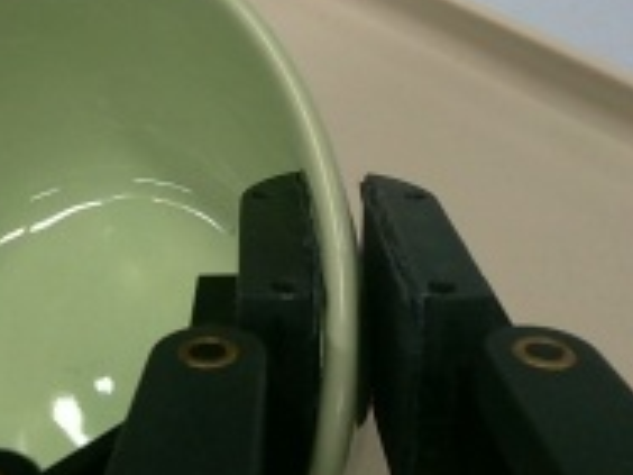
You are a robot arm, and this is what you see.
Q: The point at (446, 139) further away than the point at (469, 463)?
A) No B) Yes
A: B)
Q: At what distance from the camera does the point at (503, 18) appear?
A) 0.317 m B) 0.177 m
A: B)
Q: Let me know the depth of the point at (183, 284).
A) 0.066 m B) 0.044 m C) 0.149 m D) 0.099 m
A: C)
